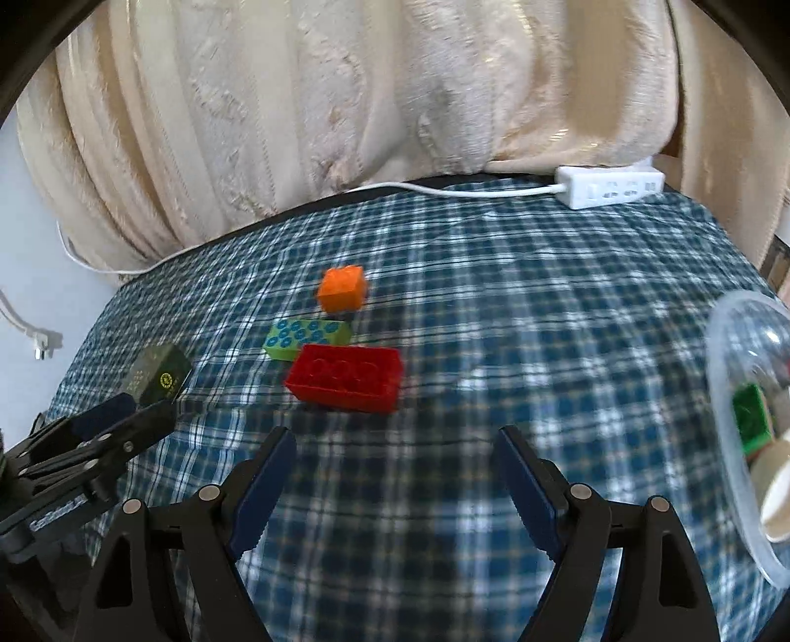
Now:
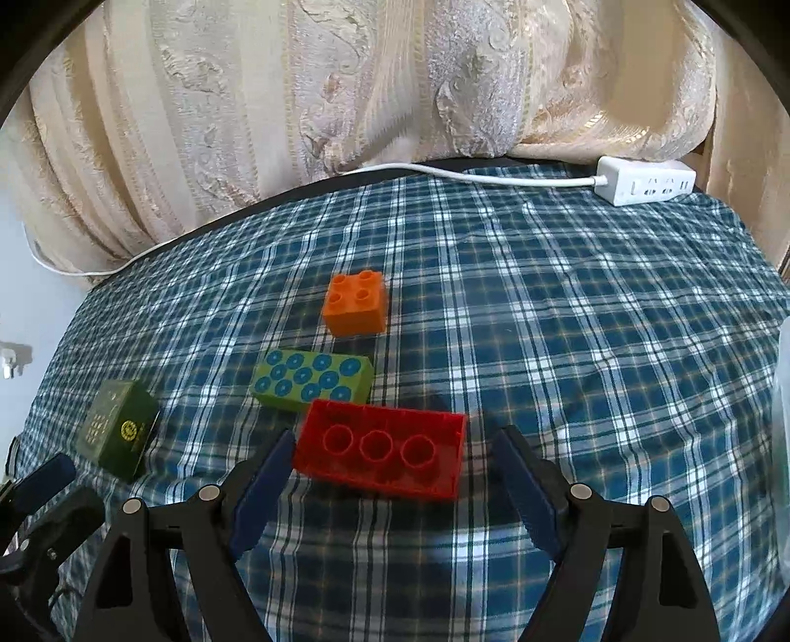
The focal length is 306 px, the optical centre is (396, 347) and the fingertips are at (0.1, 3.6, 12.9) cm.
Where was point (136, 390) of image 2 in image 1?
[174, 352]
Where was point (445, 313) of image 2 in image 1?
[407, 295]
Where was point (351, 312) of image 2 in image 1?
[337, 293]
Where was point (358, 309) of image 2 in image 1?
[342, 291]
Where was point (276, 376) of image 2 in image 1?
[282, 336]
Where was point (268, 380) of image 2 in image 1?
[276, 338]
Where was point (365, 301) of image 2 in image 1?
[347, 285]
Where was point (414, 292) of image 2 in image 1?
[387, 281]
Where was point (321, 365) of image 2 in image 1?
[313, 327]
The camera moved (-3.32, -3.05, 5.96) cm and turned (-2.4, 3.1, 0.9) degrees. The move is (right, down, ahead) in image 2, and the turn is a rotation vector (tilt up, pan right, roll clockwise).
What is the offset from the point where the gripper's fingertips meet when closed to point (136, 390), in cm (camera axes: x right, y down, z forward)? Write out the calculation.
Match in image 1: (174, 352)
Lens distortion: too large to triangulate
Depth: about 14.6 cm
Right of the camera: about -17.3 cm
Down from the camera: about 2.9 cm
Offset = (right, down, depth) - fingertips = (-17.3, 2.9, 14.6) - (0.1, 3.6, 12.9) = (-17.4, -0.7, 1.7) cm
Between the fingers? no
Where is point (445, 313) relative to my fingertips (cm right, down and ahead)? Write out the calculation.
Match in image 1: (407, 295)
Lens distortion: small
Without the rotation = (407, 295) rotated by (2.4, -3.1, -0.9) degrees = (390, 282)
Parallax in x = 390 - 445 = -55 px
Pixels from centre = 390 - 396 = -6 px
Depth = (focal length * move right - pixels from centre * move ahead) / parallax = (306 * (-3.32) - (-6) * 5.96) / (-55) = (-1015.92 - (-35.76)) / (-55) = -980.16 / (-55) = 17.8 cm
Right of the camera = (x - centre x) * depth / focal length = (445 - 396) * 17.8 / 306 = 2.9 cm
Down from the camera = (y - centre y) * depth / focal length = (313 - 347) * 17.8 / 306 = -2.0 cm
Offset = (right, down, depth) - fingertips = (2.9, -2.0, 17.8) - (0.1, 3.6, 12.9) = (2.8, -5.6, 4.9) cm
Between the fingers? no
